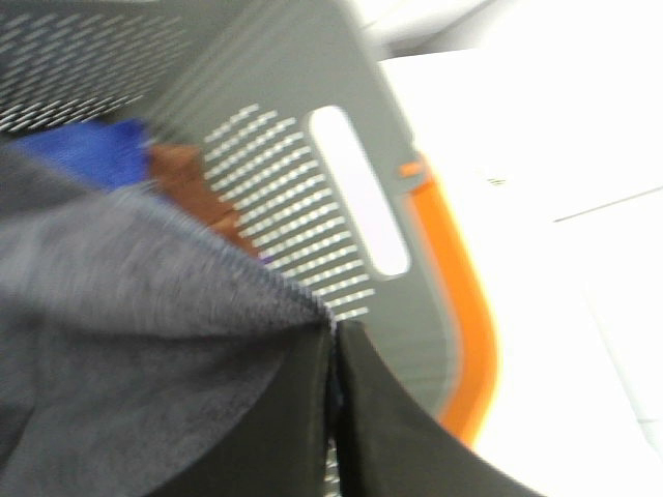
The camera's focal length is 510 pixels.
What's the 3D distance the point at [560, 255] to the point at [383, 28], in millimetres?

502 millimetres

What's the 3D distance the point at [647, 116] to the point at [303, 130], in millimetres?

644 millimetres

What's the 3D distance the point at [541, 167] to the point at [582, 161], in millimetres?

63 millimetres

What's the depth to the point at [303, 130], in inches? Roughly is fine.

13 inches

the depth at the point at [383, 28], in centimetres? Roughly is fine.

65 centimetres

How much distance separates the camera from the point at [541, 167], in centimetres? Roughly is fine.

85 centimetres

